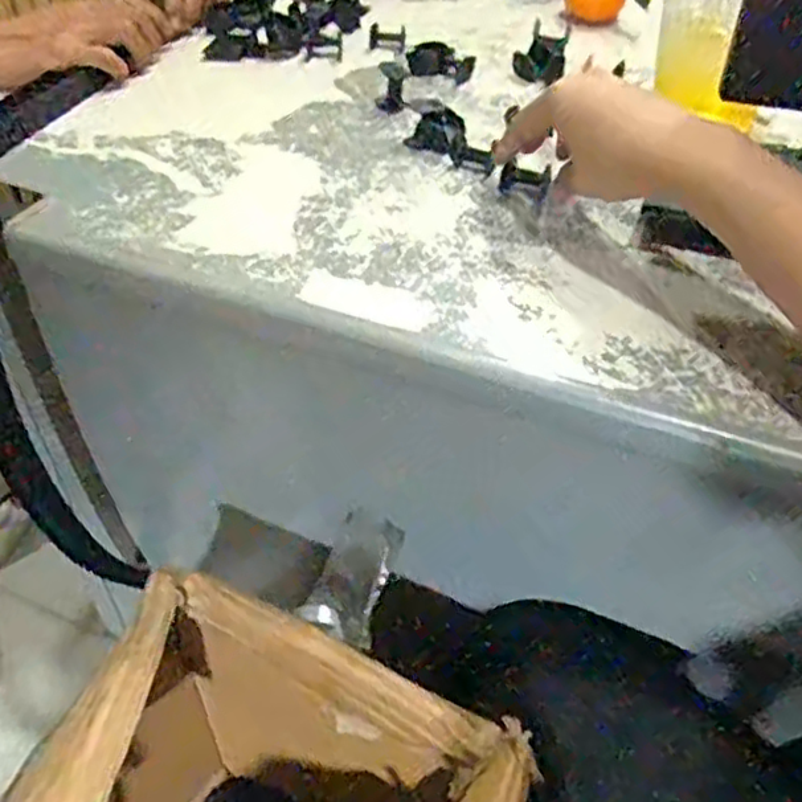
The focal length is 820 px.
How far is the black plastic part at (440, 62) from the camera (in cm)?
68.7
